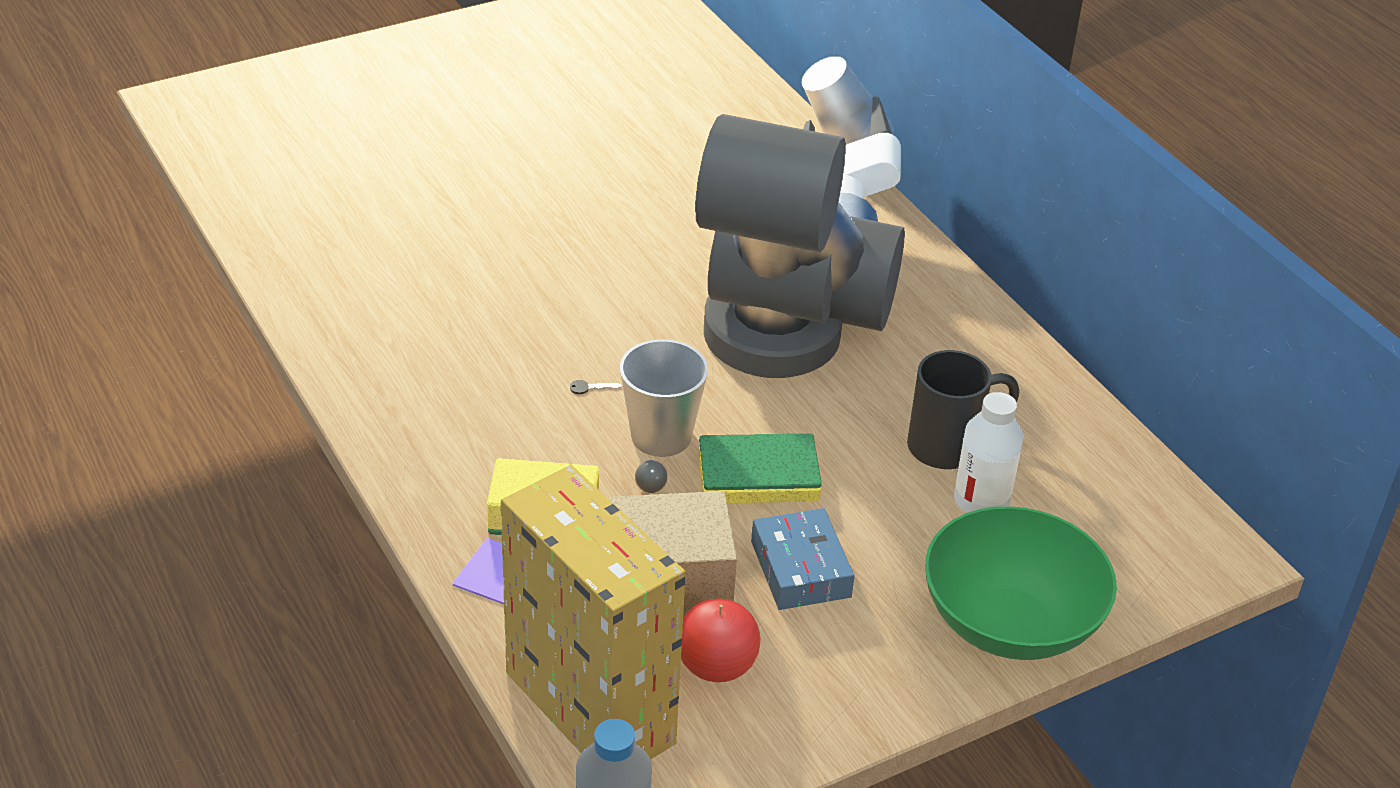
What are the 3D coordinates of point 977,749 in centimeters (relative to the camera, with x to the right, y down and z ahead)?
(33.5, 43.0, 240.7)

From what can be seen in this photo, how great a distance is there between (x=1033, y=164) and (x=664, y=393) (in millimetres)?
491

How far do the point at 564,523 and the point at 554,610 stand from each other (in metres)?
0.072

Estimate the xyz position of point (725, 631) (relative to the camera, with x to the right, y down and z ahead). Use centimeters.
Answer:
(2.1, 19.6, 164.6)

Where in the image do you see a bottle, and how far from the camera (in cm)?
[989,455], 179.7 cm

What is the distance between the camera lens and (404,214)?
2.163 meters

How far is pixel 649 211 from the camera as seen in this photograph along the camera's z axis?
218.6 cm

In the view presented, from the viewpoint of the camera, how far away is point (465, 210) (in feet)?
7.131

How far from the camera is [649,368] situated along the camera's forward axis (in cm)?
189.8

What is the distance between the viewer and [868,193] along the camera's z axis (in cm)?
209.8

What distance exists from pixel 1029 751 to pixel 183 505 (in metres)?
1.153

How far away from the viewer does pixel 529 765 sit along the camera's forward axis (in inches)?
63.43

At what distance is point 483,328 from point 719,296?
0.819ft

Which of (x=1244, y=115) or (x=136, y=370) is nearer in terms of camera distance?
(x=136, y=370)

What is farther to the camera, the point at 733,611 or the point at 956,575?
the point at 956,575

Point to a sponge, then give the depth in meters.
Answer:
[760,467], 1.851 meters

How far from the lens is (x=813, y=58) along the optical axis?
2448 mm

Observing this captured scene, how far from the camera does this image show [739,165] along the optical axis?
178.7 centimetres

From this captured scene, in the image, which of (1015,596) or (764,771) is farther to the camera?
(1015,596)
